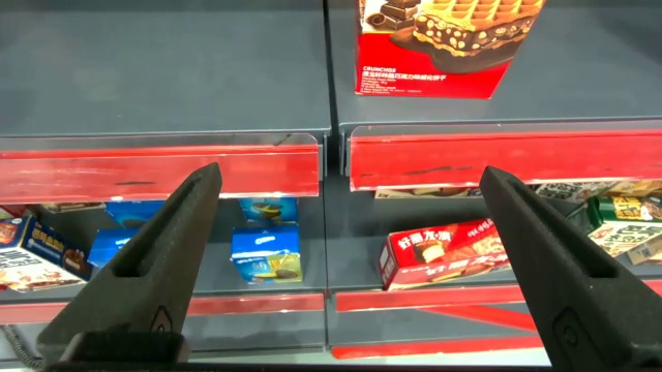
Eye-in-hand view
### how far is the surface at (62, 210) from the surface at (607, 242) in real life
94.0 centimetres

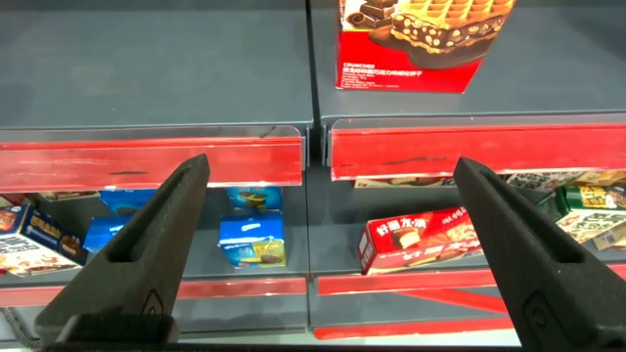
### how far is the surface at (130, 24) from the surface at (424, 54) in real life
24.9 centimetres

